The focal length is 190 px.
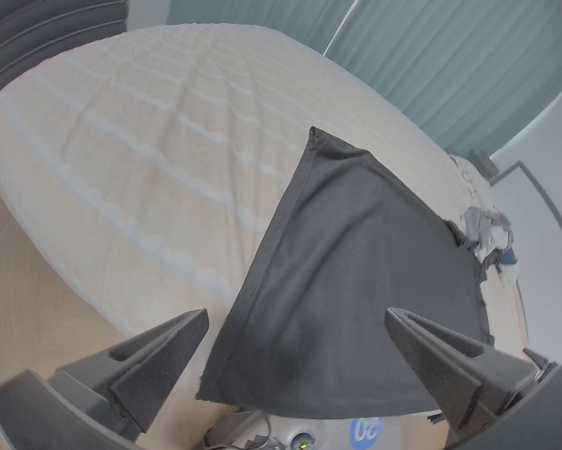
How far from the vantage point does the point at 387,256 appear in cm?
24.7

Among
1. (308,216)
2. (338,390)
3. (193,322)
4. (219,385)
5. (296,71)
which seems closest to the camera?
(193,322)

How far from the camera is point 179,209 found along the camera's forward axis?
0.17 m

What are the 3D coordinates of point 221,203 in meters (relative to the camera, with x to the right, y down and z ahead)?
(-0.061, -0.022, 0.192)

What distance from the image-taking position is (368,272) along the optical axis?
21.9 cm

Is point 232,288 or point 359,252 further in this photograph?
point 359,252

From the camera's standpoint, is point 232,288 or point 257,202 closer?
point 232,288

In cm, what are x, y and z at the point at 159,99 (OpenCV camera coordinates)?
(-17.8, -17.9, 22.1)

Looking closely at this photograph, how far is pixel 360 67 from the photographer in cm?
113.3

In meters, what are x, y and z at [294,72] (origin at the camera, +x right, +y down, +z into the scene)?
(0.036, -0.464, 0.488)

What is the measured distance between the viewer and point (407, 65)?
0.98 meters

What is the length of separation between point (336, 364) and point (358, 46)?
176.0 cm

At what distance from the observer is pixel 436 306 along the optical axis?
243 mm

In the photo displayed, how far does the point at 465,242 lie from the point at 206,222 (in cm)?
59.5

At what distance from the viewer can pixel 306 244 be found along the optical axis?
0.667 feet

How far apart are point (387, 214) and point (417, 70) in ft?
5.08

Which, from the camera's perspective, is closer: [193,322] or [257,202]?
[193,322]

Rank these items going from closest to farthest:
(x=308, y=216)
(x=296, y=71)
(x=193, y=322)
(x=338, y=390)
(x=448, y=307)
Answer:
(x=193, y=322) < (x=338, y=390) < (x=308, y=216) < (x=448, y=307) < (x=296, y=71)

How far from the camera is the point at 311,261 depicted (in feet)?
0.64

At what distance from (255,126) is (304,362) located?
0.30m

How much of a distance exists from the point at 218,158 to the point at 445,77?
1.78 m

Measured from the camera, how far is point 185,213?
172 mm

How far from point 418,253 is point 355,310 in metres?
0.19
